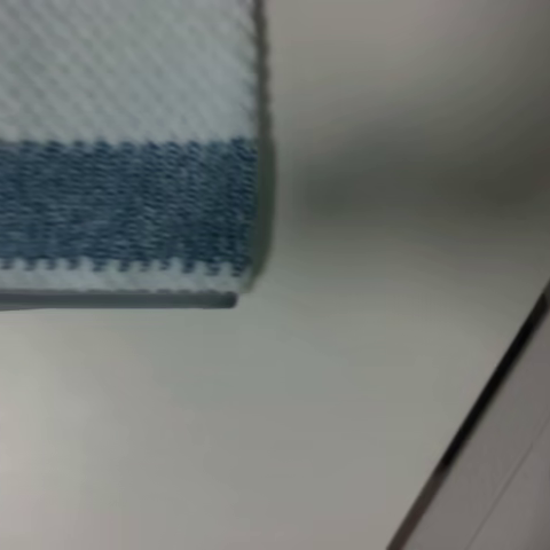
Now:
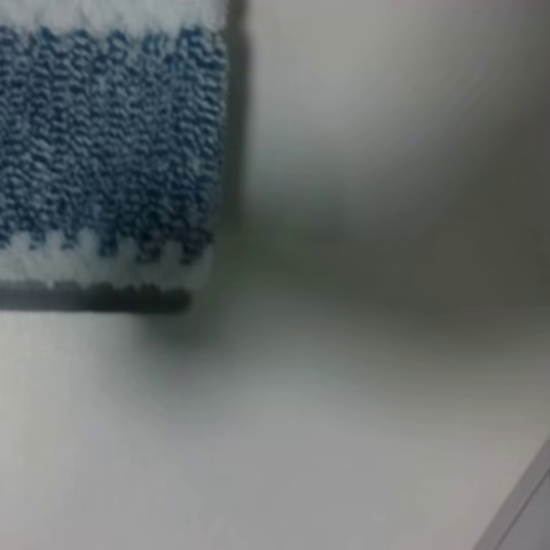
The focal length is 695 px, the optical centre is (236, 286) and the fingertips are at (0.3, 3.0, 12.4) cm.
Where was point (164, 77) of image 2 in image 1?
[221, 167]
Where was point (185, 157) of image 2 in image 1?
[234, 213]
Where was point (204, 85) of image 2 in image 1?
[245, 170]
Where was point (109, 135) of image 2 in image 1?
[188, 202]
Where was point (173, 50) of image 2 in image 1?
[226, 151]
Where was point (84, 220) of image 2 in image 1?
[173, 252]
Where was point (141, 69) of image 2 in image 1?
[207, 163]
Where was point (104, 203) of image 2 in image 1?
[185, 242]
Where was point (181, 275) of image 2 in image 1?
[232, 283]
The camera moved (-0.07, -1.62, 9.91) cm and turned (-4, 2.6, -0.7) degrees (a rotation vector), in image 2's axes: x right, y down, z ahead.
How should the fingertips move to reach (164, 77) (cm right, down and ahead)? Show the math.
Same point in image 1: (221, 167)
Lens distortion: small
Corrected for the turn = (221, 167) rotated by (4, -2.6, 0.7) degrees = (191, 116)
Shift in y = 116 - 77 = 39 px
Pixels from centre = 116 - 286 = -170 px
Depth = (focal length * move down - pixels from centre * move ahead) / shift = (695 * (-1.62) - (-170) * 9.91) / 39 = (-1125.9 - (-1684.7)) / 39 = 558.8 / 39 = 14.3 cm
Right of the camera = (x - centre x) * depth / focal length = (164 - 236) * 14.3 / 695 = -1.5 cm
Down from the camera = (y - centre y) * depth / focal length = (77 - 286) * 14.3 / 695 = -4.3 cm
From the fingertips = (right, down, depth) - fingertips = (-1.5, -4.3, 14.3) - (0.3, 3.0, 12.4) = (-1.8, -7.3, 1.9) cm
Between the fingers? no
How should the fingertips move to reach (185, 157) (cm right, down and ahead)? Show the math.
Same point in image 1: (234, 213)
Lens distortion: small
Corrected for the turn = (234, 213) rotated by (4, -2.6, 0.7) degrees = (203, 163)
Shift in x = 203 - 185 = 18 px
Pixels from centre = 203 - 236 = -33 px
Depth = (focal length * move right - pixels from centre * move ahead) / shift = (695 * (-0.07) - (-33) * 9.91) / 18 = (-48.65 - (-327.03)) / 18 = 278.38 / 18 = 15.5 cm
Right of the camera = (x - centre x) * depth / focal length = (185 - 236) * 15.5 / 695 = -1.1 cm
Down from the camera = (y - centre y) * depth / focal length = (157 - 286) * 15.5 / 695 = -2.9 cm
From the fingertips = (right, down, depth) - fingertips = (-1.1, -2.9, 15.5) - (0.3, 3.0, 12.4) = (-1.4, -5.9, 3.1) cm
Between the fingers? no
